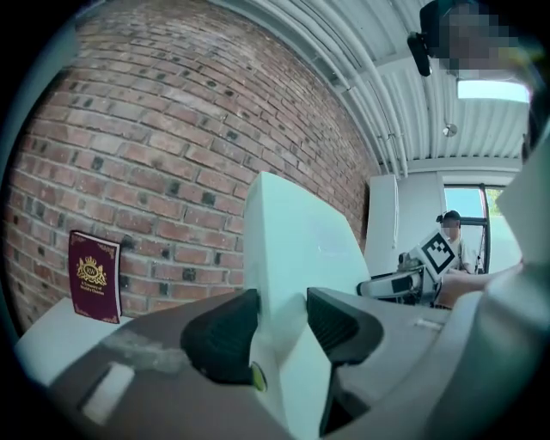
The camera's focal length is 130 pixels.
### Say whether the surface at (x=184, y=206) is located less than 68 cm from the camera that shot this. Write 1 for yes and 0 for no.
1

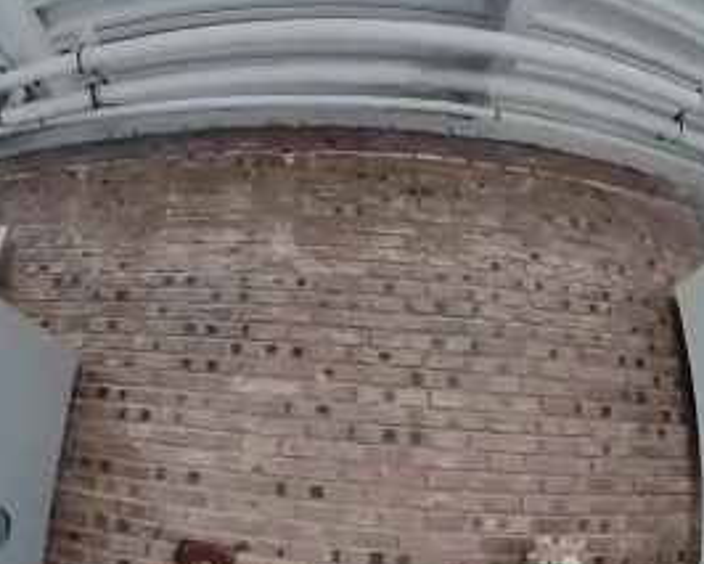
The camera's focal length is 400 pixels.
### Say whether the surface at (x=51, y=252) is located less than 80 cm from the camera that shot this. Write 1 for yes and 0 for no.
0

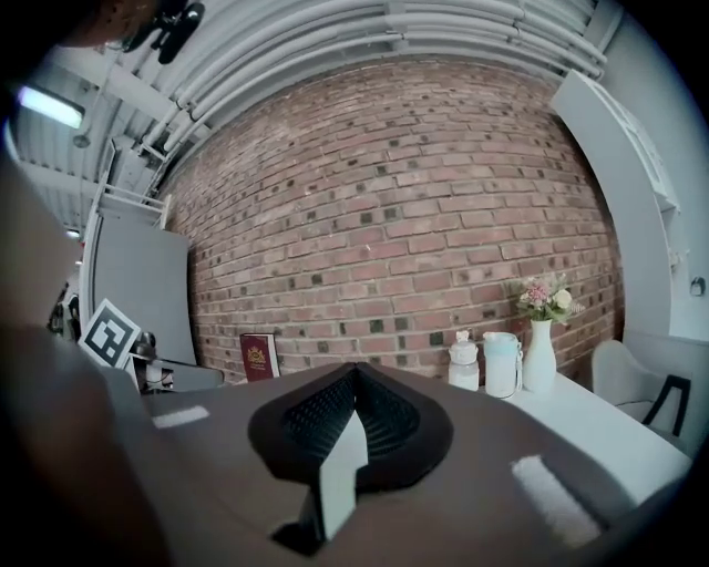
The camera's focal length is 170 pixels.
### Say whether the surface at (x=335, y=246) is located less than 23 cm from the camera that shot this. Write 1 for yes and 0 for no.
0

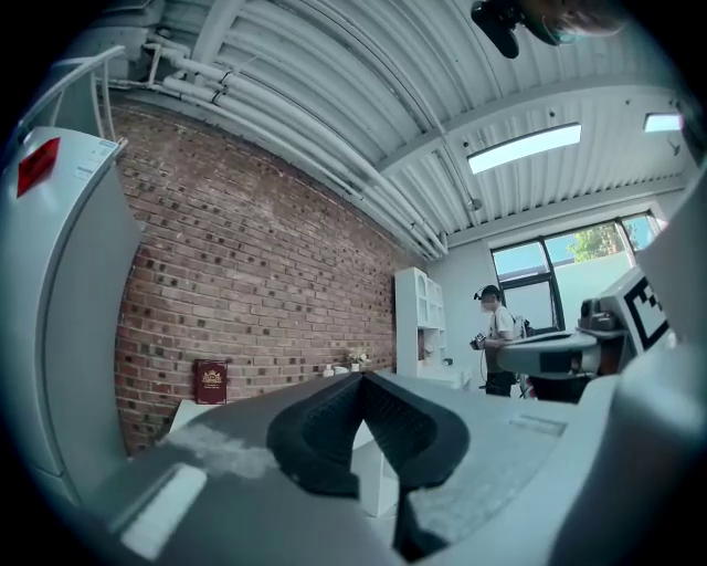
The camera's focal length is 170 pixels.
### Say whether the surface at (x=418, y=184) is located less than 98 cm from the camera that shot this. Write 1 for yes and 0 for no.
0

